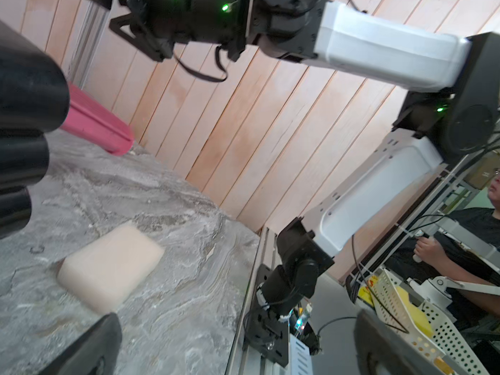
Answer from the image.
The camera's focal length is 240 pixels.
The beige sponge at (103, 272) sits 261mm from the camera.
The beige sponge at (103, 272) has a width of 72mm.
The real-world length of the beige sponge at (103, 272) comes to approximately 106mm.
